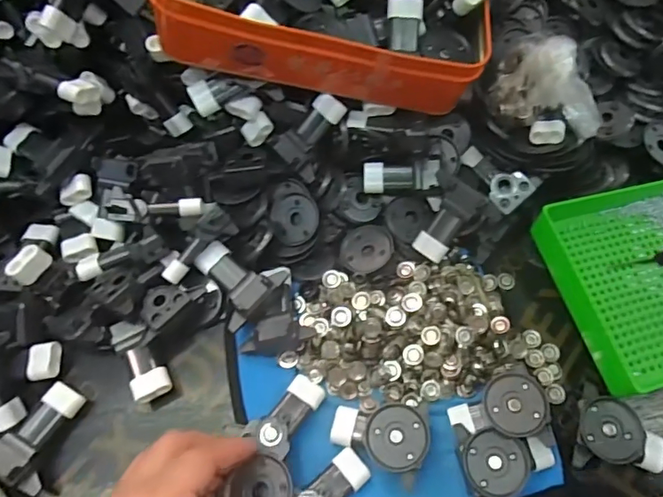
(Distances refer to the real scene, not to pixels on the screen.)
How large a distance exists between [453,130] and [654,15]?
0.220m

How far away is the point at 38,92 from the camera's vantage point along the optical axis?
392 mm

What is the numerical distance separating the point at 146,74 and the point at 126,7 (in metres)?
0.047

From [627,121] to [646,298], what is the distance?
14.8 centimetres

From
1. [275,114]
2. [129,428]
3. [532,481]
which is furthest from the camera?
[275,114]

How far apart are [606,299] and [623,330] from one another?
0.083 ft

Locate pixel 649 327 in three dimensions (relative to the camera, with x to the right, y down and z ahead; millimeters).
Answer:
(239, 60, 359)

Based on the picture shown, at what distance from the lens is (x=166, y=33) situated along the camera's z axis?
1.145 ft

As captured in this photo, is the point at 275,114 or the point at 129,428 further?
the point at 275,114

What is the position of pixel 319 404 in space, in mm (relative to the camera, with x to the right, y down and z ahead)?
(-8, 112, 359)

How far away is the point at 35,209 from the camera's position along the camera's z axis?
45.1cm

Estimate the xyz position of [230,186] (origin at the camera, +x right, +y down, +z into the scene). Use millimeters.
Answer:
(-81, -50, 410)

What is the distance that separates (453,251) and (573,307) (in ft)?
0.332

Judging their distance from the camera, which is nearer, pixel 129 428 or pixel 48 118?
pixel 129 428

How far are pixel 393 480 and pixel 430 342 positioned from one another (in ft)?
0.325

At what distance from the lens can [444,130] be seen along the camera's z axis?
0.418 m

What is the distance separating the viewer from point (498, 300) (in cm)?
38.9

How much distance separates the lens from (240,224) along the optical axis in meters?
0.408

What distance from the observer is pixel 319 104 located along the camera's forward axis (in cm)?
38.7

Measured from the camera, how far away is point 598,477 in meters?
0.337

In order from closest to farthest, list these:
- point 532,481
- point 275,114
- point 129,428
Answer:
1. point 532,481
2. point 129,428
3. point 275,114

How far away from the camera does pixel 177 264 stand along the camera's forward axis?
37.8cm

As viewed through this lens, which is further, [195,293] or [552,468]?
[195,293]
